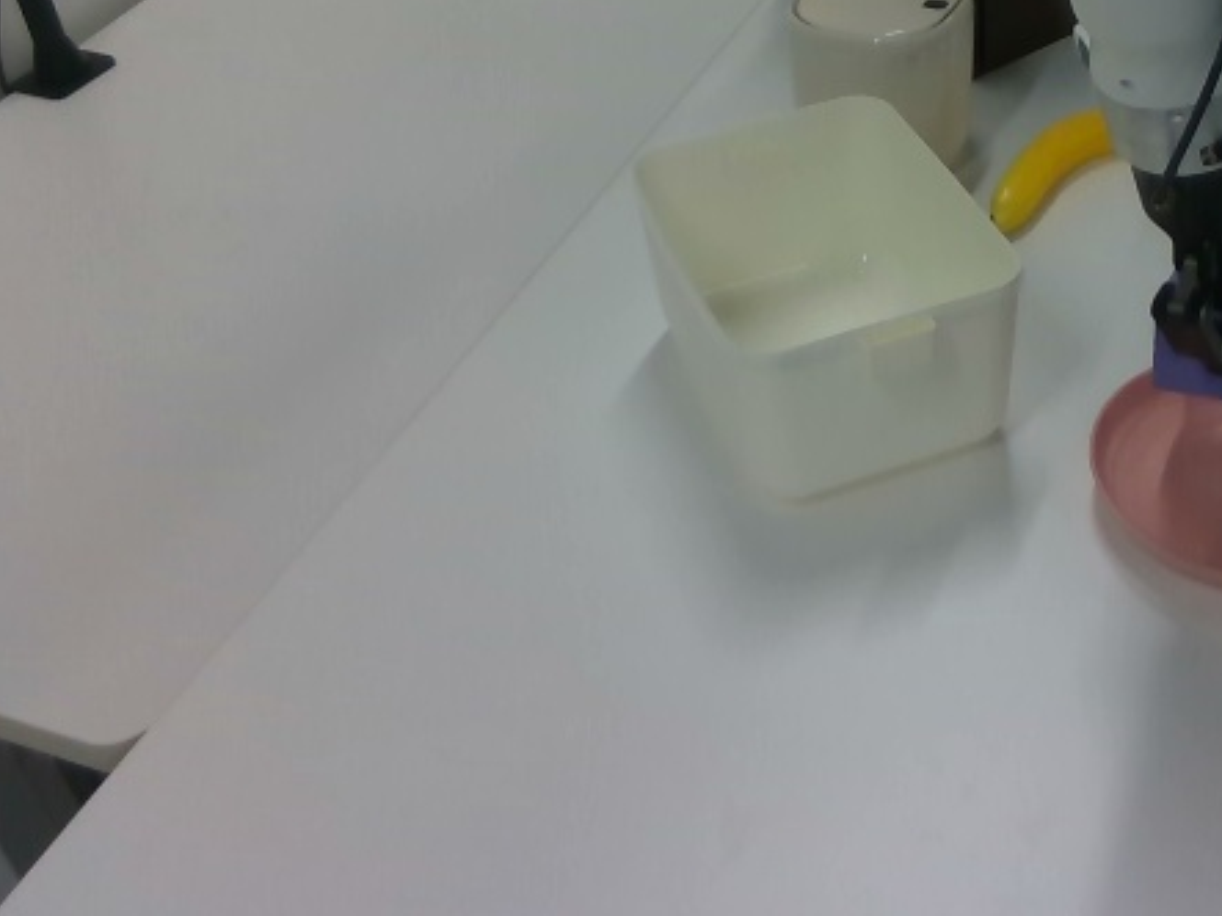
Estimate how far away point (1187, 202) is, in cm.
86.0
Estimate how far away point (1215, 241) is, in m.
0.890
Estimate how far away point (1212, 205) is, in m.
0.857
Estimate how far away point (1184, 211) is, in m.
0.865
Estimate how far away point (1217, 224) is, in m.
0.867
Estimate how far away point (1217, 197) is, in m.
0.854
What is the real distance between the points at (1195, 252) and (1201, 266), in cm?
0.9
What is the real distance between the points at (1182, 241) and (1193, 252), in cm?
0.9
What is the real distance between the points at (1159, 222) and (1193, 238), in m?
0.019
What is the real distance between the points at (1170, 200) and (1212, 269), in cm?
5.5
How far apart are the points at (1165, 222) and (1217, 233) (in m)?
0.028
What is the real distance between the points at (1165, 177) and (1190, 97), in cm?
6.9
